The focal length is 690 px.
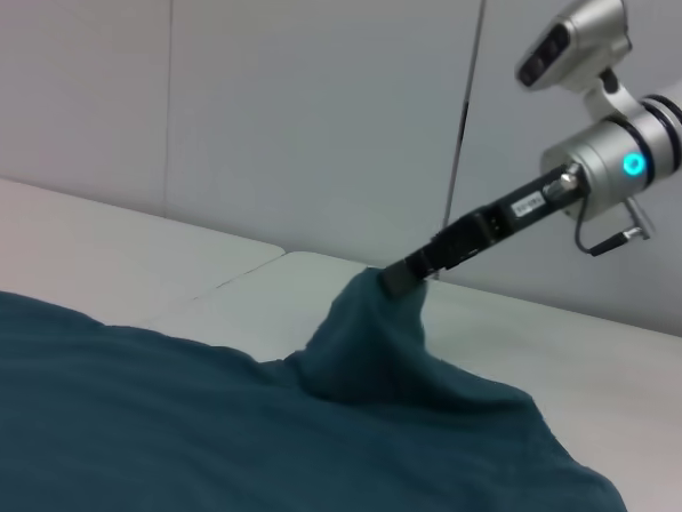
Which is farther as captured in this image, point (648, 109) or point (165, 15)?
point (165, 15)

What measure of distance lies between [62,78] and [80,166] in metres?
0.121

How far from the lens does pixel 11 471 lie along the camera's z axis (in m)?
0.386

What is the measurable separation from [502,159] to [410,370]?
1.169 ft

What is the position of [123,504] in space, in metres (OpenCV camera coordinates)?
(-0.116, 0.133, 0.371)

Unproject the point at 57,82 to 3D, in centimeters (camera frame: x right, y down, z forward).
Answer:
(-39.0, -23.9, 96.0)

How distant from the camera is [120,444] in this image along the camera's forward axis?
0.423 metres

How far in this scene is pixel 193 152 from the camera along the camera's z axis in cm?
91.2

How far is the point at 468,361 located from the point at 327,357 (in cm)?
16.2

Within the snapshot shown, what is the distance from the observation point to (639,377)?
2.053 ft

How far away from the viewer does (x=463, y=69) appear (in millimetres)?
764

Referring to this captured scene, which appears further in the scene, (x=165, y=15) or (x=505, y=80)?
(x=165, y=15)

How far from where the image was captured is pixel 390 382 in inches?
19.86

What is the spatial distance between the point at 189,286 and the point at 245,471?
0.324 meters

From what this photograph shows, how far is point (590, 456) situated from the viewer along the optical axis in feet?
1.590

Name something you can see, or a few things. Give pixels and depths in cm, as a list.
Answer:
- grey panelled wall [250, 96]: 86.3 cm
- fabric [364, 348]: 50.1 cm

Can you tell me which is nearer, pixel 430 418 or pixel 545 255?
pixel 430 418

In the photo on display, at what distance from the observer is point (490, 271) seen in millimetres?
809
